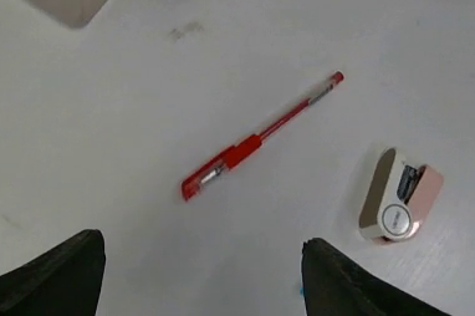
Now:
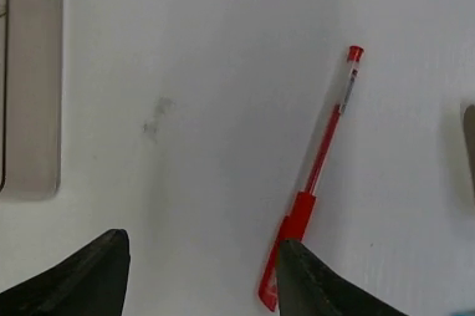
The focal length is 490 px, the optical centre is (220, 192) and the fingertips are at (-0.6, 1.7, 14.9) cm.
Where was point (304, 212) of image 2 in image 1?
[247, 149]
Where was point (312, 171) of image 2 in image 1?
[270, 127]
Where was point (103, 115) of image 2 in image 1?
[152, 3]
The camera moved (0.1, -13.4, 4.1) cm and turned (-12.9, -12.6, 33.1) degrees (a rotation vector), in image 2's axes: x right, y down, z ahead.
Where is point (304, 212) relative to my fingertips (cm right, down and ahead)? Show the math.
In image 1: (247, 149)
Lens distortion: small
Without the rotation = (247, 149) rotated by (12.9, 12.6, -33.1) degrees = (293, -4)
Parallax in y = -4 − 212 = -216 px
Pixels from centre = -4 − 192 = -196 px
Depth = (focal length × move down − pixels from centre × move ahead) ÷ parallax = (490 × (-13.4) − (-196) × 4.1) ÷ (-216) = (-6566 − (-803.6)) ÷ (-216) = -5762.4 ÷ (-216) = 26.7 cm
Right of the camera = (x − centre x) × depth ÷ focal length = (304 − 220) × 26.7 ÷ 490 = 4.6 cm
Down from the camera = (y − centre y) × depth ÷ focal length = (212 − 192) × 26.7 ÷ 490 = 1.1 cm
Offset = (right, down, depth) − fingertips = (4.6, 1.1, 26.7) − (-0.6, 1.7, 14.9) = (5.2, -0.6, 11.8) cm
Between the fingers? no
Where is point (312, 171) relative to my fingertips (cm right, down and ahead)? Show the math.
In image 1: (270, 127)
Lens distortion: small
Without the rotation = (270, 127) rotated by (12.9, 12.6, -33.1) degrees = (301, -41)
Parallax in y = -41 − 171 = -212 px
Pixels from centre = -41 − 192 = -233 px
Depth = (focal length × move down − pixels from centre × move ahead) ÷ parallax = (490 × (-13.4) − (-233) × 4.1) ÷ (-212) = (-6566 − (-955.3)) ÷ (-212) = -5610.7 ÷ (-212) = 26.5 cm
Right of the camera = (x − centre x) × depth ÷ focal length = (312 − 220) × 26.5 ÷ 490 = 5.0 cm
Down from the camera = (y − centre y) × depth ÷ focal length = (171 − 192) × 26.5 ÷ 490 = -1.1 cm
Offset = (right, down, depth) − fingertips = (5.0, -1.1, 26.5) − (-0.6, 1.7, 14.9) = (5.6, -2.8, 11.6) cm
Between the fingers? no
